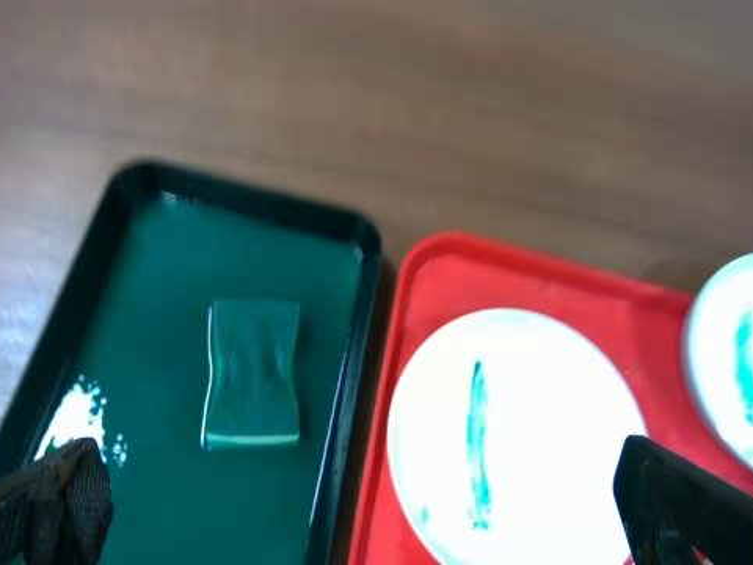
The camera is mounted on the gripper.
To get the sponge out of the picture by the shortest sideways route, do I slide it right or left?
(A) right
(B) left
(B) left
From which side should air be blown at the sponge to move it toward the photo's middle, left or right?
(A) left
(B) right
(A) left
